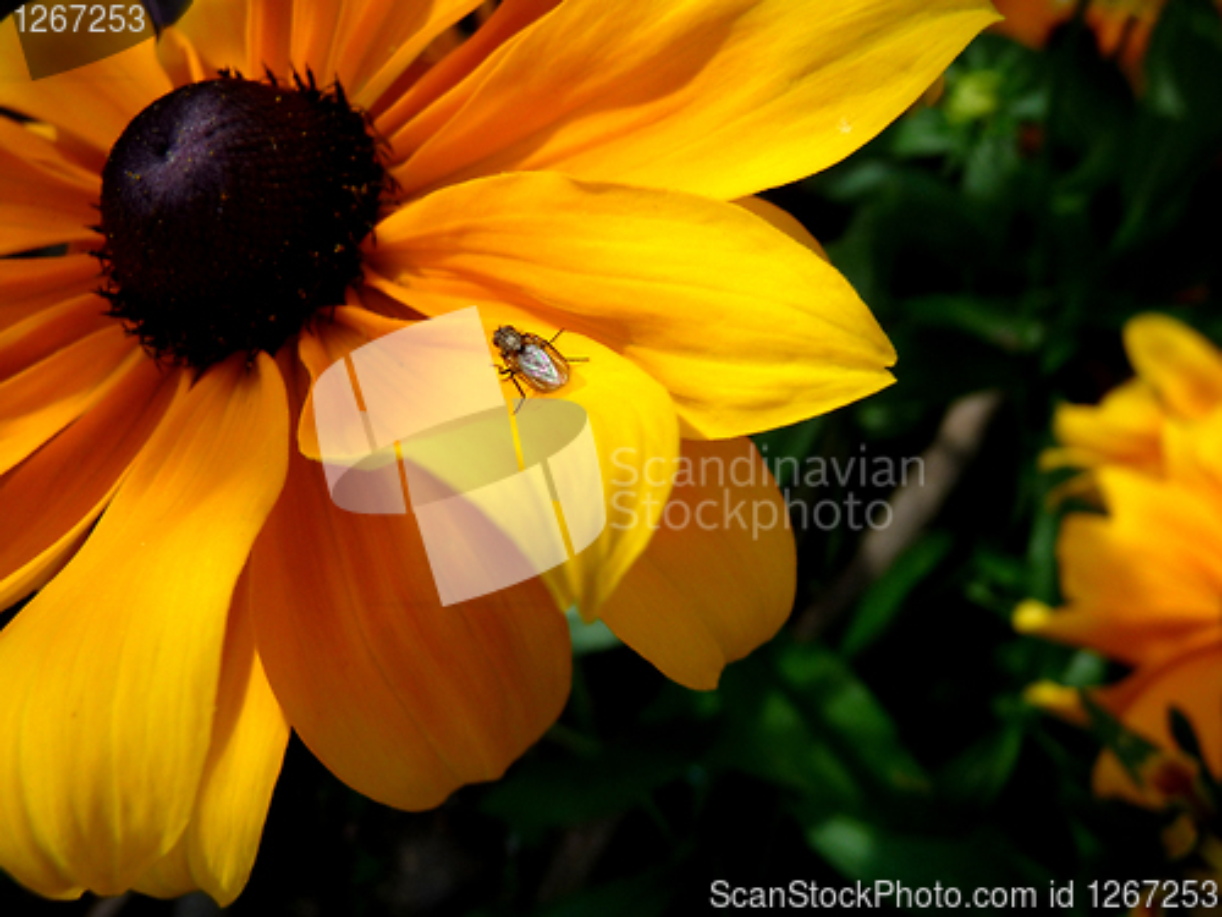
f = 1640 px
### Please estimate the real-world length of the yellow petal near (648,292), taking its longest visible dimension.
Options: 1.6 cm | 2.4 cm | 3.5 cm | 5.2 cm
3.5 cm

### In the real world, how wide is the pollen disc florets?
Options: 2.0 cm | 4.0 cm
2.0 cm

